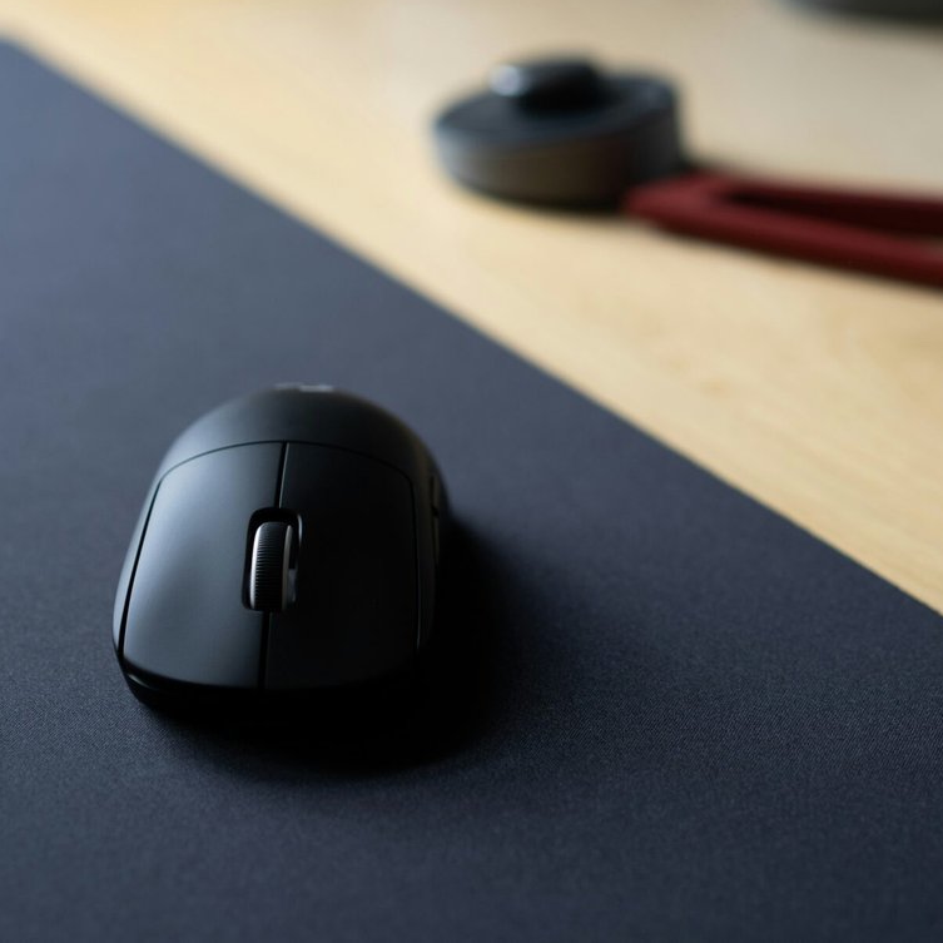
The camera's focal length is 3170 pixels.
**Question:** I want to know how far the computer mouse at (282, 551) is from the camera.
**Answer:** Maybe 786 mm.

